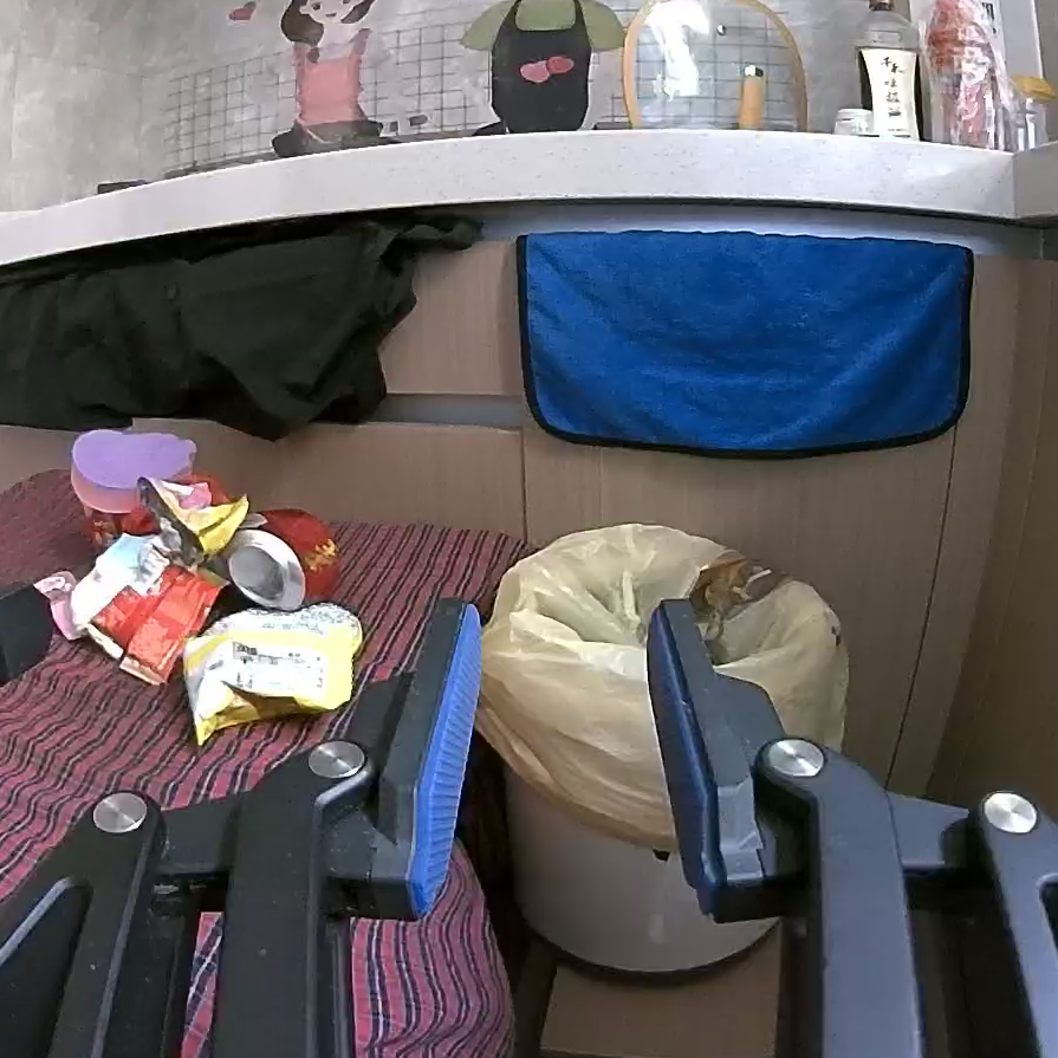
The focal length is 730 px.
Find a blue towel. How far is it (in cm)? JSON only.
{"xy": [694, 343], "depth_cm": 54.3}
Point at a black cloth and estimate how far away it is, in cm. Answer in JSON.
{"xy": [260, 332], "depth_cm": 57.9}
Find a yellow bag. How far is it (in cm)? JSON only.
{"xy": [563, 712], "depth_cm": 38.2}
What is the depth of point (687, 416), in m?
0.55
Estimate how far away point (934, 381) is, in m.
0.52
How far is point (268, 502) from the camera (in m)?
0.66
